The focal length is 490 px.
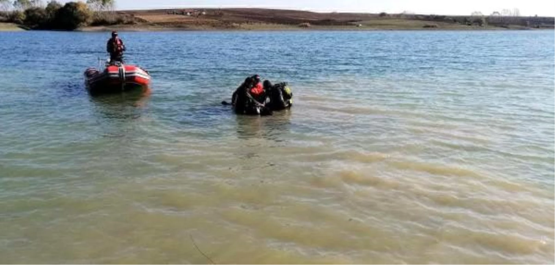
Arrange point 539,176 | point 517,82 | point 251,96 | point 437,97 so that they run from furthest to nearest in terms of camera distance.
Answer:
1. point 517,82
2. point 437,97
3. point 251,96
4. point 539,176

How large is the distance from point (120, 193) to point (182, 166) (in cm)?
158

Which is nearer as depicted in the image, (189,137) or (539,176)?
(539,176)

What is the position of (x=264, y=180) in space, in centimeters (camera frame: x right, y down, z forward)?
(-22, 81, 837)

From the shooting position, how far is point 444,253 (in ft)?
19.0

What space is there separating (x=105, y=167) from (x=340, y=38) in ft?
186

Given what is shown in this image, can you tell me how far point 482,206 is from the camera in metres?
7.19

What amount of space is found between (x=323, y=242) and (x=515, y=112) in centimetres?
1059

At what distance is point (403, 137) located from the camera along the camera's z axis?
36.7ft

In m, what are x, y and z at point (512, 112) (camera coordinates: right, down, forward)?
(6.89, -0.60, 14.38)

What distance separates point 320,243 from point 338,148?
4.48 metres

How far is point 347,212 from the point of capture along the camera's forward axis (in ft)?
22.7

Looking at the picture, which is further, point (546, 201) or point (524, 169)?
point (524, 169)

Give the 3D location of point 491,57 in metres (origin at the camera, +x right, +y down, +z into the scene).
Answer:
(15.16, -5.34, 34.72)

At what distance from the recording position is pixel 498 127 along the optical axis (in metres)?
12.3

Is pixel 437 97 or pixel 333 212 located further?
pixel 437 97

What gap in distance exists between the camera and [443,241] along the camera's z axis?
6.07 meters

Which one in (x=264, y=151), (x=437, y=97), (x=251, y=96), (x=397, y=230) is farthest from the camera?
(x=437, y=97)

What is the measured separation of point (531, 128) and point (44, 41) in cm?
5236

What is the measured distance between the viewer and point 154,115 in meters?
14.1

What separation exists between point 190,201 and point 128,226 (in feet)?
3.68

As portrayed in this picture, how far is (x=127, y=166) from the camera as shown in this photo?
902cm

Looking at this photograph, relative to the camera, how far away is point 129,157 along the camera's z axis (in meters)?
9.65
